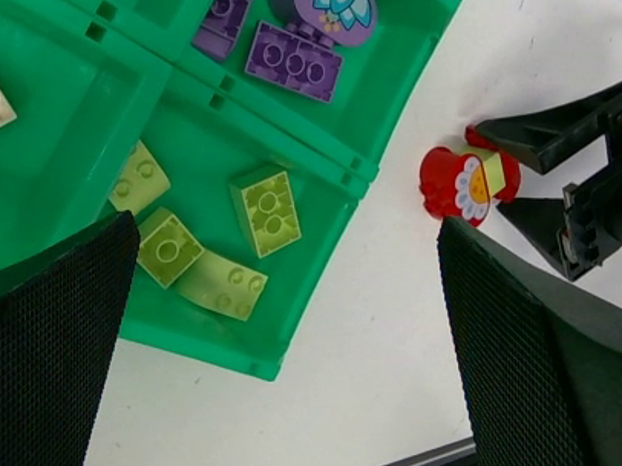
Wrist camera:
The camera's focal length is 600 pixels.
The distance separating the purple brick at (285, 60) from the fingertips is 218 millimetres.
